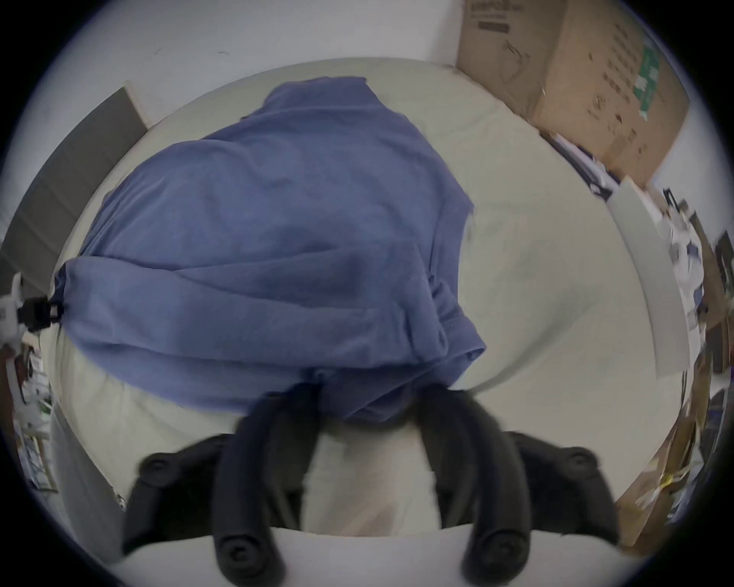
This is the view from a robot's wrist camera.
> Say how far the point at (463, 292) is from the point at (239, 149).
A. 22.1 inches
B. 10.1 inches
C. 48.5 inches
B
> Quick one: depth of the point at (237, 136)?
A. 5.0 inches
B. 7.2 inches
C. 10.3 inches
B
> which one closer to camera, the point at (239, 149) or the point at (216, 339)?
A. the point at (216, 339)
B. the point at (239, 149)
A
